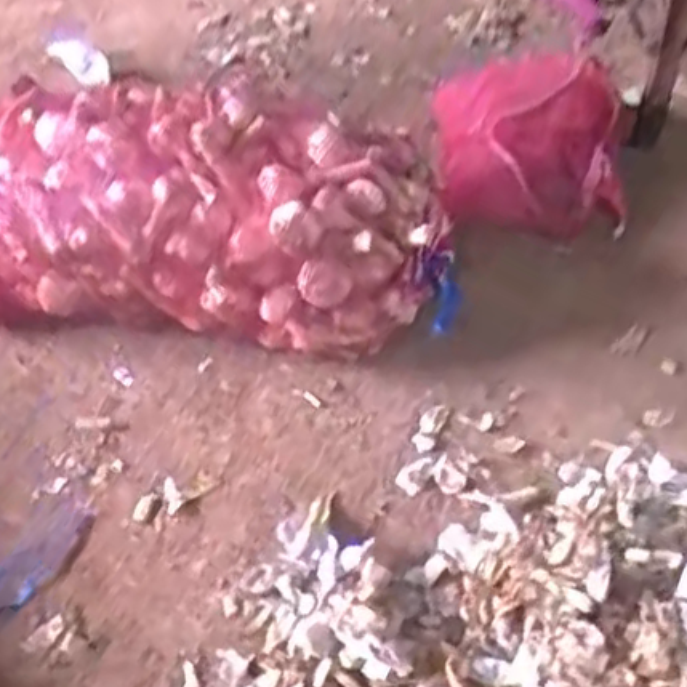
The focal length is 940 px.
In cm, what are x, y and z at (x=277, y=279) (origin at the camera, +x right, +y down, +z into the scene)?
(-7.3, -7.1, 105.7)

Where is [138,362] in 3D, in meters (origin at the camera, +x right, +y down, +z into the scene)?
(-0.253, 0.025, 1.175)

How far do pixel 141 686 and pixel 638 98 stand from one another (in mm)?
1036

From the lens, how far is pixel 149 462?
107.8cm

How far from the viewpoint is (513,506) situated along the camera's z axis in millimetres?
1031

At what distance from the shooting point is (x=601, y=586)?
2.924ft

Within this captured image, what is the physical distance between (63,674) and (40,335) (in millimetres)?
427

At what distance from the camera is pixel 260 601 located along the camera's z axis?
3.170ft

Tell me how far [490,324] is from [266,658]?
80.1 cm

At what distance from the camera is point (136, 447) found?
3.567 ft

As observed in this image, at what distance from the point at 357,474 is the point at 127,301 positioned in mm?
337

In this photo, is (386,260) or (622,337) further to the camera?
(622,337)

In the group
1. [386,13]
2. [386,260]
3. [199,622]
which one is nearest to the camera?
[199,622]

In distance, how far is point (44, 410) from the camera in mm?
1120

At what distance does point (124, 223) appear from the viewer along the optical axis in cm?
103.0

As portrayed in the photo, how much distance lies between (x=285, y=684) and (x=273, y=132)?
58.8cm

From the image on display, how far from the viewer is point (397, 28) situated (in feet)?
4.93

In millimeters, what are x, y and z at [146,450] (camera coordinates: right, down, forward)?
(-226, 124, 1085)

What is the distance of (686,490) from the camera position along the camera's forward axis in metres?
1.01

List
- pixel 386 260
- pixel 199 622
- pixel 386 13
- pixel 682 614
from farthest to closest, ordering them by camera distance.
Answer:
1. pixel 386 13
2. pixel 386 260
3. pixel 199 622
4. pixel 682 614

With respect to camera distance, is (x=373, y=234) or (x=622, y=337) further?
(x=622, y=337)

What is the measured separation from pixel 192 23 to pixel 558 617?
1116mm

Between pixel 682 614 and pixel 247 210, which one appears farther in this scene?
pixel 247 210
